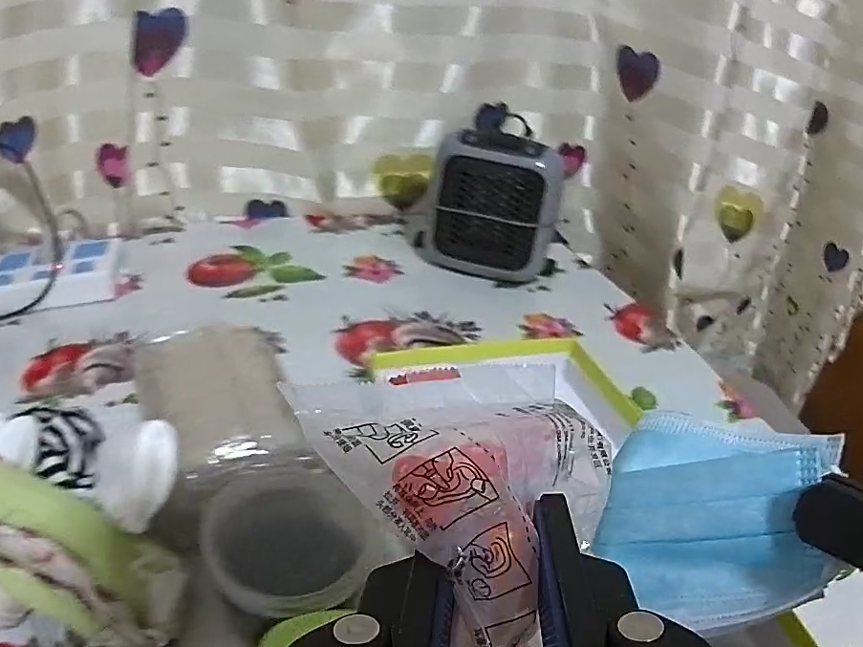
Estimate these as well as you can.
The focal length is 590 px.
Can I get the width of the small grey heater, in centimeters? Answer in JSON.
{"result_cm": 11.9}

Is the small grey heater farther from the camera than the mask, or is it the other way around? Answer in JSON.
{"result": "small grey heater"}

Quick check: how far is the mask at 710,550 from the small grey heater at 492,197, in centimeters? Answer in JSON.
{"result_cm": 40.6}

